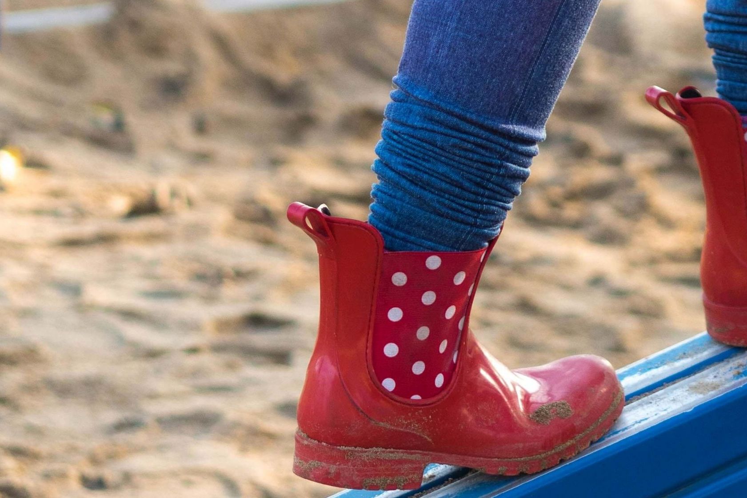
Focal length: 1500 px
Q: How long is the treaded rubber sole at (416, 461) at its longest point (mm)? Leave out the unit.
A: 247
